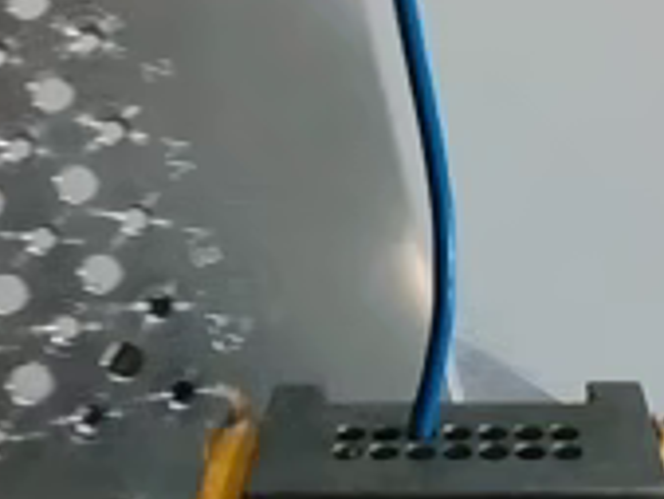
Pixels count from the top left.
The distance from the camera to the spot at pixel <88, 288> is 0.263 m.
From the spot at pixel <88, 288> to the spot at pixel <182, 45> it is 0.058 m.
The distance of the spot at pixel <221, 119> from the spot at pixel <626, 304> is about 0.118 m.
